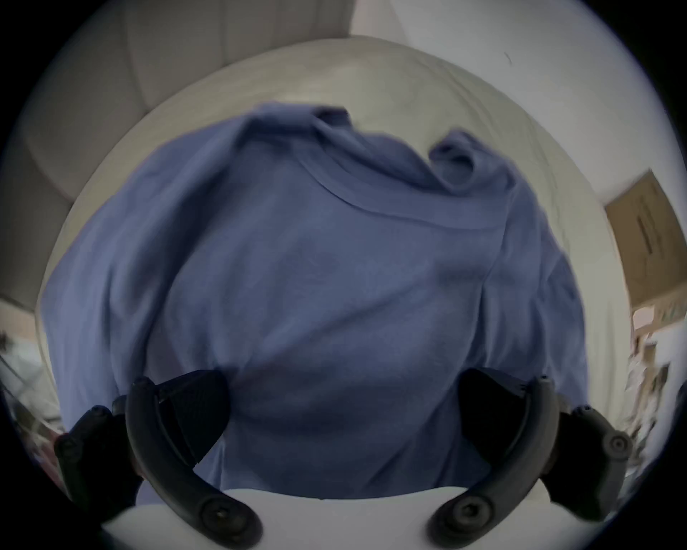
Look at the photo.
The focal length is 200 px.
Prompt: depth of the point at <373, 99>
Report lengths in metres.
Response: 0.142 metres

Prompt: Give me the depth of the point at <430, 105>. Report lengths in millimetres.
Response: 153 millimetres

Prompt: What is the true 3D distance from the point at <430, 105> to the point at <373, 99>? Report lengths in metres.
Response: 0.068 metres

